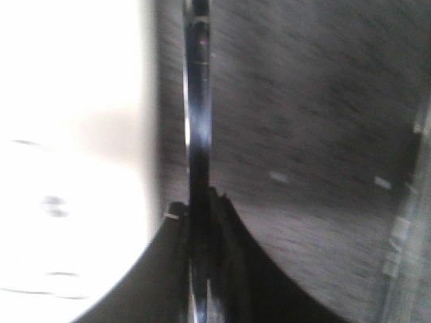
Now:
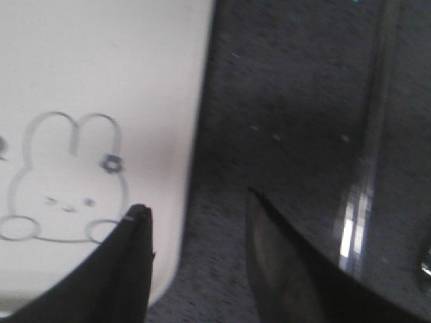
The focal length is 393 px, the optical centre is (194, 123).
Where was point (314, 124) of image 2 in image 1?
[338, 161]
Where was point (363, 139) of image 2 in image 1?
[411, 185]
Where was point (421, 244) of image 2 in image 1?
out of view
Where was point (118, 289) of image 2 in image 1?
on the gripper
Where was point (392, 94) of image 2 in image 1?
out of view
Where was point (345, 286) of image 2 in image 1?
on the gripper
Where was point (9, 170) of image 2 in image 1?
out of view
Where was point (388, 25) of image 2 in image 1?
out of view
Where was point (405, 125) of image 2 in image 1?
out of view
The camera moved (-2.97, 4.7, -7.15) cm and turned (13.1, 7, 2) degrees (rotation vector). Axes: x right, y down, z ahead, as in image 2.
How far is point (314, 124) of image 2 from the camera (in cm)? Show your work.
Match in image 1: (338, 161)
Lens distortion: small
Without the rotation = (338, 161) rotated by (-13.1, -7, -2) degrees = (294, 248)
Disparity in y = 248 - 124 = 124 px
Pixels from centre = 248 - 123 = 125 px
Depth = (focal length * move down - pixels from centre * move ahead) / disparity = (393 * 4.7 - 125 * (-7.15)) / 124 = (1847.1 - (-893.75)) / 124 = 2740.85 / 124 = 22.1 cm
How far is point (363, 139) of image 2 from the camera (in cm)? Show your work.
Match in image 1: (411, 185)
Lens distortion: small
Without the rotation = (411, 185) rotated by (-13.1, -7, -2) degrees = (366, 269)
Disparity in y = 269 - 139 = 130 px
Pixels from centre = 269 - 123 = 146 px
Depth = (focal length * move down - pixels from centre * move ahead) / disparity = (393 * 4.7 - 146 * (-7.15)) / 130 = (1847.1 - (-1043.9)) / 130 = 2891 / 130 = 22.2 cm
